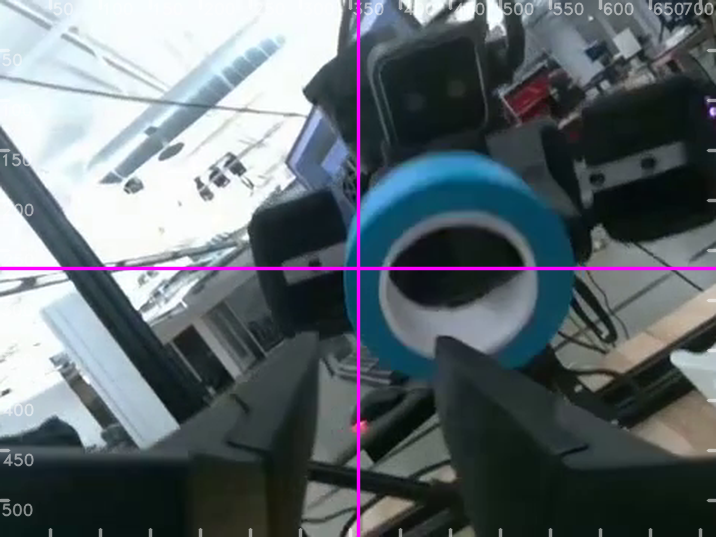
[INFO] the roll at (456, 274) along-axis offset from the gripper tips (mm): 36
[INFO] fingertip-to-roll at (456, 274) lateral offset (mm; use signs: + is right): +26
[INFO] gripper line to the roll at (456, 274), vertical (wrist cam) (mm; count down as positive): -5
